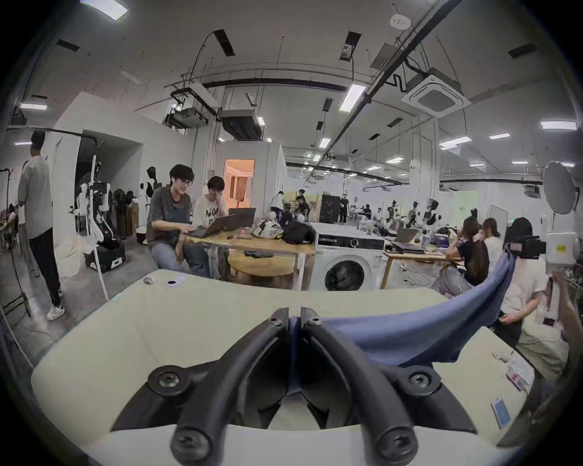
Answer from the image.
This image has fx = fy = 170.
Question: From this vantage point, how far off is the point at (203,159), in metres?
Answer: Roughly 4.971 m from the viewpoint.

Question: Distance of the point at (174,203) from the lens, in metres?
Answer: Around 1.340 m.

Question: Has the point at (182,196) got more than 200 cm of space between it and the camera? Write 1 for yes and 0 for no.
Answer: 0

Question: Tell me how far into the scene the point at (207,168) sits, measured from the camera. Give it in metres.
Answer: Around 5.206 m.

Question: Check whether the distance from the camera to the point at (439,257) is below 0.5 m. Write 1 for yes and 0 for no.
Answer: 0

